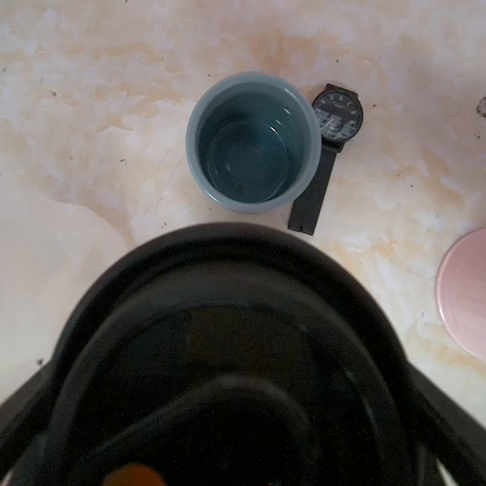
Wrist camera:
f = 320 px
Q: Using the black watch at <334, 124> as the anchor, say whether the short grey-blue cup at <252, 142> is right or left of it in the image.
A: Left.
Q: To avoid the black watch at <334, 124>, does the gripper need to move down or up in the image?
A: Down.
